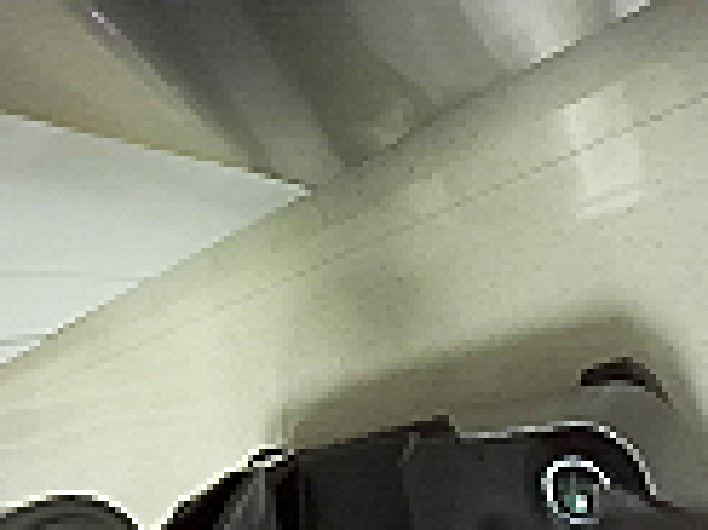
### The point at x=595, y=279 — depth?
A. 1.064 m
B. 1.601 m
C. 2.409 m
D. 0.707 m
D

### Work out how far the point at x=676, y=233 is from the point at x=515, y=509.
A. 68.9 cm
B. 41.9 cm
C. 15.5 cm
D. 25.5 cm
B

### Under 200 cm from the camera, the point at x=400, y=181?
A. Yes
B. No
A

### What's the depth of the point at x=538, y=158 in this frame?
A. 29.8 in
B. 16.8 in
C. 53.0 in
A

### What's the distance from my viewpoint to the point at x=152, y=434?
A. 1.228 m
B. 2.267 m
A

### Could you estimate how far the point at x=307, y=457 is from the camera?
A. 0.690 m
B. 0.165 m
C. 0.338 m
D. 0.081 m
A

